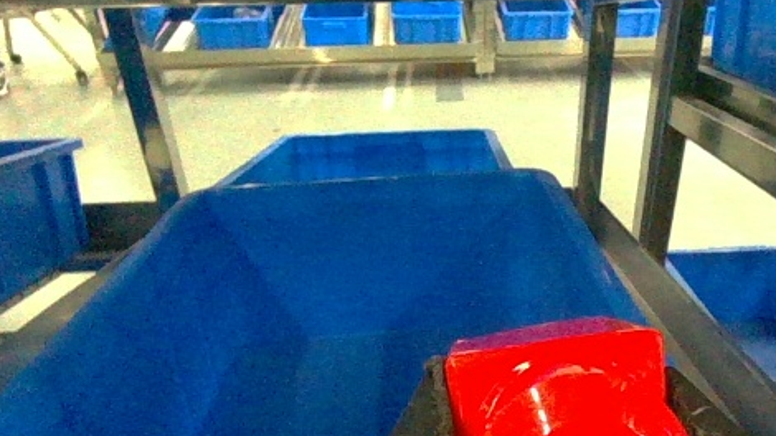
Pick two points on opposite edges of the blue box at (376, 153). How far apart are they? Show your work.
True size ≈ 35.0 cm
Endpoints: (248, 161), (501, 147)
Apparent size = √((501 - 248)² + (161 - 147)²) = 253 px
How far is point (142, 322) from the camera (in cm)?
45.8
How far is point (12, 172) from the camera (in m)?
0.904
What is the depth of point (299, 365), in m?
0.635
